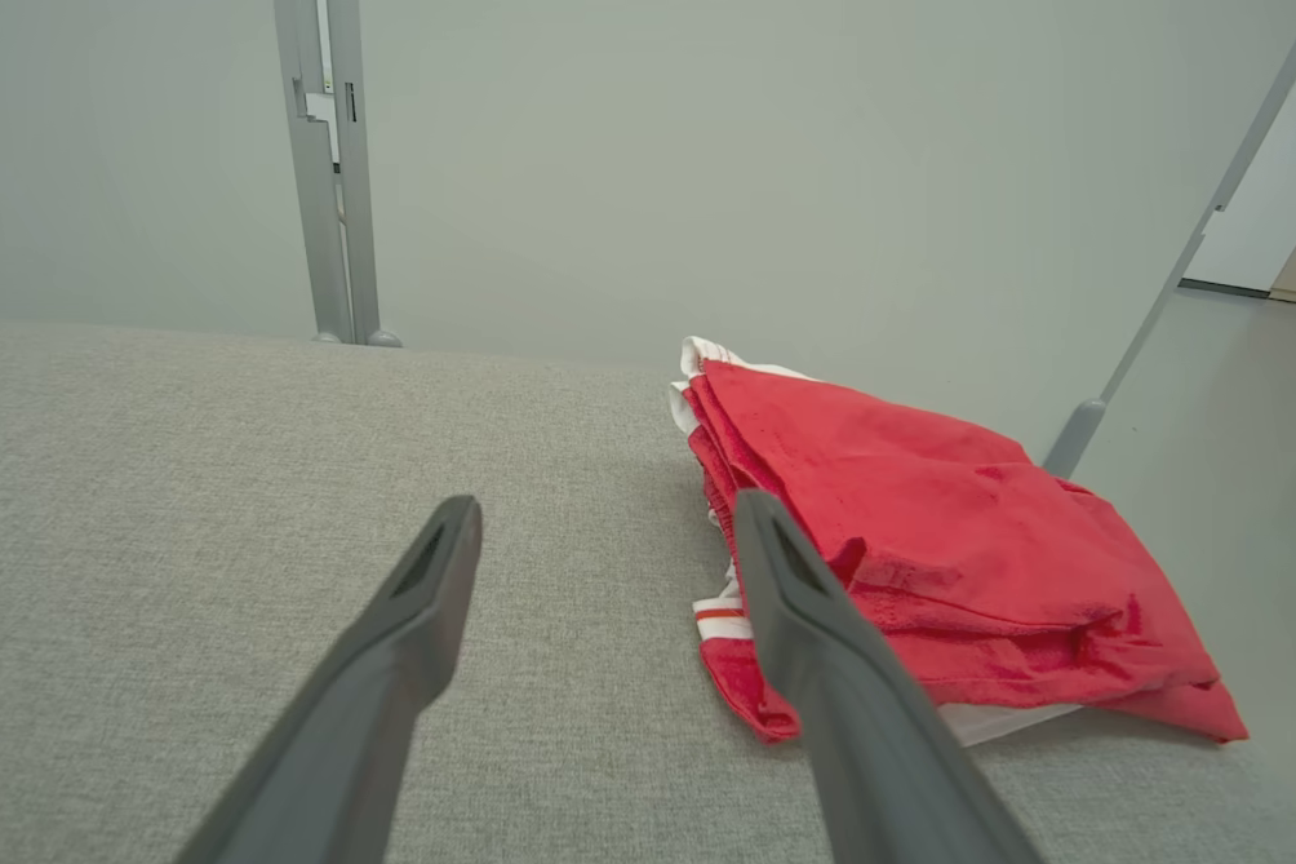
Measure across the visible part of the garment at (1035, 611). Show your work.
Real span: about 25.1 cm
Endpoints: (683, 383), (1230, 738)
Span in the image = sqrt((1230 - 683)^2 + (738 - 383)^2) = 652 px
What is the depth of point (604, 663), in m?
0.230
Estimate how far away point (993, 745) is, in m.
0.223
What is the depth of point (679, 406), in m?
0.284
